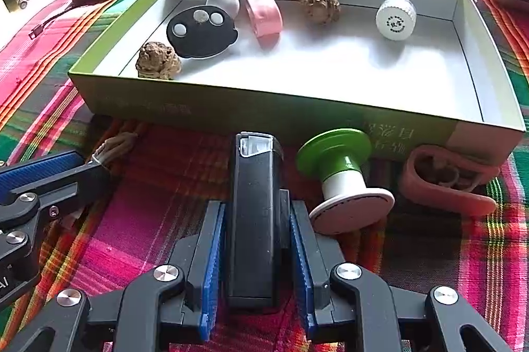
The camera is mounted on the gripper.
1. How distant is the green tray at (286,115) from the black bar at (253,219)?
5.3 centimetres
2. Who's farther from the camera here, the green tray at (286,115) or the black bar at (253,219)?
The green tray
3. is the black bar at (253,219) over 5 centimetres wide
No
